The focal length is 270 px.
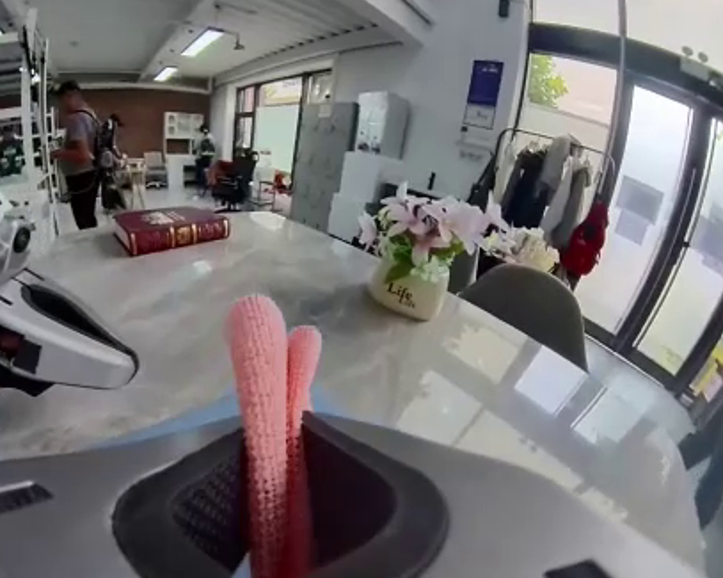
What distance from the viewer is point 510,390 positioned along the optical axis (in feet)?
1.102

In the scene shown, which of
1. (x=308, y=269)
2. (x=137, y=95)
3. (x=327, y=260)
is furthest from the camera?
(x=137, y=95)

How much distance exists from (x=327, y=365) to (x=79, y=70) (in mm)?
7030

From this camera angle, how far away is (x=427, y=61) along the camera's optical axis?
2.480 meters

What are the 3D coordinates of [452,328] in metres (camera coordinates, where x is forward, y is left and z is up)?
(0.443, -0.149, -0.063)

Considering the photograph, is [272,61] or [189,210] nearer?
[189,210]

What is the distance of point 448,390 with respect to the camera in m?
0.310

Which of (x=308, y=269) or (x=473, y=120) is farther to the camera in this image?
(x=473, y=120)

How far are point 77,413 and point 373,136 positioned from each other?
10.475 ft

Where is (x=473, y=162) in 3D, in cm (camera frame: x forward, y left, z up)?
(255.0, -116.0, 122.9)

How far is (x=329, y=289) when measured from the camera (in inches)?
17.85

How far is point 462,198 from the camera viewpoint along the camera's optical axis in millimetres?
2698

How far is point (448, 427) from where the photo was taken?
25.9 centimetres

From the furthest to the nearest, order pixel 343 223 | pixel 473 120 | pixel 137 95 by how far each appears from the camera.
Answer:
pixel 137 95 → pixel 343 223 → pixel 473 120

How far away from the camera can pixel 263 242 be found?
22.52 inches

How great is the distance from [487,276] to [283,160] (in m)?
4.490

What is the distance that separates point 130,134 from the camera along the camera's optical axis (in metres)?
3.726

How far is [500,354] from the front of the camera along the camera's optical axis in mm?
405

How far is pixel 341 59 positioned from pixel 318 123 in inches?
43.52

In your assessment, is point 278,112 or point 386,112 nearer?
point 386,112

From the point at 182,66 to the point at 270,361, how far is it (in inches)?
256.04

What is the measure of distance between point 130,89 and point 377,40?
501.2 cm

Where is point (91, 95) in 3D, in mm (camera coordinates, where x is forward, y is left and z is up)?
(2821, 5097, 3997)
